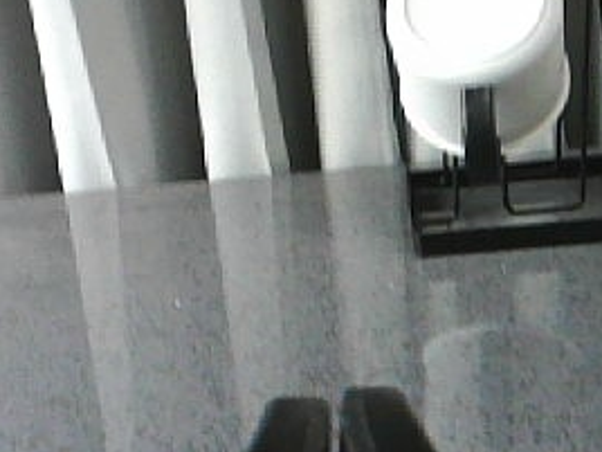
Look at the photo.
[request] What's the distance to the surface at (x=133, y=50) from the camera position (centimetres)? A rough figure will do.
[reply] 79 centimetres.
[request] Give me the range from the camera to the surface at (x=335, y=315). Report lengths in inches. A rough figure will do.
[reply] 21 inches.
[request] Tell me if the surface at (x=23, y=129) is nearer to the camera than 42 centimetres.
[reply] No.
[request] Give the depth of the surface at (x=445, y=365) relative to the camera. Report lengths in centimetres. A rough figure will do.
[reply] 47 centimetres.
